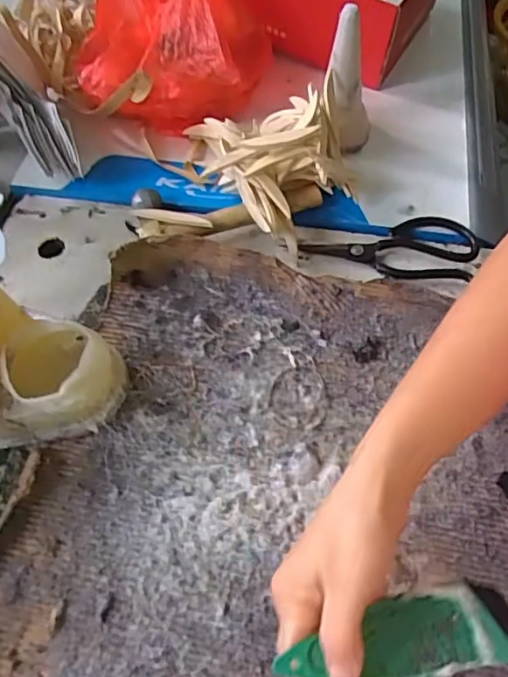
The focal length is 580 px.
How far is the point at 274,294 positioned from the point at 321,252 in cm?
9.4

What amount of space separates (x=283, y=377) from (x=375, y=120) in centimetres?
36.8

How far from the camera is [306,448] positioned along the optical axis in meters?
0.430

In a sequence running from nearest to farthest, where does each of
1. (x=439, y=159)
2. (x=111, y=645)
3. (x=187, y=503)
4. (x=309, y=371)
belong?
(x=111, y=645), (x=187, y=503), (x=309, y=371), (x=439, y=159)

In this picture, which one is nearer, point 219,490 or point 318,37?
point 219,490

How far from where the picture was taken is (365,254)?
0.549m

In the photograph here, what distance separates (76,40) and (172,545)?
1.921ft

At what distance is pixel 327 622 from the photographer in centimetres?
27.1

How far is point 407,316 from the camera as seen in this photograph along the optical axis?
0.484m

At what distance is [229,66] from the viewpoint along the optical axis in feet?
2.000

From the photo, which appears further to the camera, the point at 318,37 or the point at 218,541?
the point at 318,37

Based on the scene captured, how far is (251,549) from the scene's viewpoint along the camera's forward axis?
1.313ft

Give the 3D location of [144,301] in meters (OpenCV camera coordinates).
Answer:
(-0.092, -0.032, 0.496)

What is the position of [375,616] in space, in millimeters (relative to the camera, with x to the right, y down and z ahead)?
(62, 141, 297)

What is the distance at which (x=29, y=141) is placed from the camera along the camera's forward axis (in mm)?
567

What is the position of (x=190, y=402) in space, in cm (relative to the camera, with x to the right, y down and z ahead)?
(-4.9, 4.9, 46.0)

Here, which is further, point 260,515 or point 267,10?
point 267,10

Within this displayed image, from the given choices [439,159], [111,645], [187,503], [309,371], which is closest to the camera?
[111,645]

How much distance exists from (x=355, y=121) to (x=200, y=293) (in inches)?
9.90

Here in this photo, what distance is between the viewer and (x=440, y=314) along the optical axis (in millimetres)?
482

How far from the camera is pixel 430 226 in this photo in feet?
1.848

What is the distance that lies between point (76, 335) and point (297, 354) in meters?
0.174

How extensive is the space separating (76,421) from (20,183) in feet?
0.993
